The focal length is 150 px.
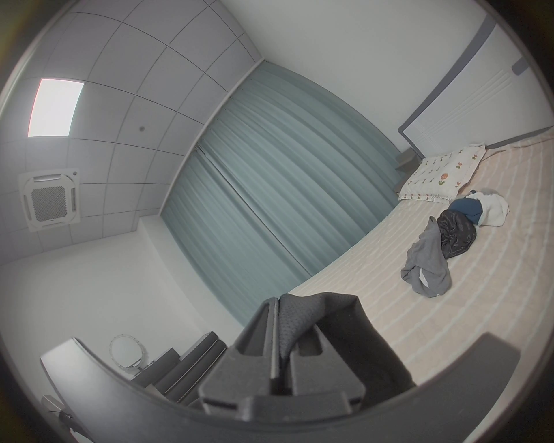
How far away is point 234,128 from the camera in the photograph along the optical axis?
1790 millimetres

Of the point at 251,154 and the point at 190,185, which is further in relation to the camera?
the point at 190,185

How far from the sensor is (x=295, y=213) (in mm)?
1658

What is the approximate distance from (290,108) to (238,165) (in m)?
0.958

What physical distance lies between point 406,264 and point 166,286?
306.6 cm

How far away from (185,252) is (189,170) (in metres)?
1.466

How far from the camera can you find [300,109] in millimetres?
1483

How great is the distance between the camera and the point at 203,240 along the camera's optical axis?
2.218 meters

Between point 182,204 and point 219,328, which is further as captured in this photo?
point 182,204

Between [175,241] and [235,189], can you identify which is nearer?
[235,189]

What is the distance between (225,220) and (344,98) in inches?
82.97

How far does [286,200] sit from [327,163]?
1.975ft

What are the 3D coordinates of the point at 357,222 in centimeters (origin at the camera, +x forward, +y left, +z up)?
(144.4, -85.1, -0.8)

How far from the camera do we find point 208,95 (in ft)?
4.989

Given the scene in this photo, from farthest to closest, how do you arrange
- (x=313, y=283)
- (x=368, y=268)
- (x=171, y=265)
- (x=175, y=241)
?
(x=175, y=241) > (x=171, y=265) > (x=313, y=283) > (x=368, y=268)

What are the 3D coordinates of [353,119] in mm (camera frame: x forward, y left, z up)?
(1319, -835, 1123)

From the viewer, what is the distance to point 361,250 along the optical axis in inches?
40.53

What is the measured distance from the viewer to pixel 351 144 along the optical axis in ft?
4.487

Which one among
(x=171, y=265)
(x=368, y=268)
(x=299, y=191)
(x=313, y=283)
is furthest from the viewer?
(x=171, y=265)

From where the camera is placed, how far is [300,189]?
1.608 m

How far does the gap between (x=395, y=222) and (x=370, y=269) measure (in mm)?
440

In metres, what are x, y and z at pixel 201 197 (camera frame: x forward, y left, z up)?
(2.114, 1.143, 0.380)

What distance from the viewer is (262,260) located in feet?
6.183
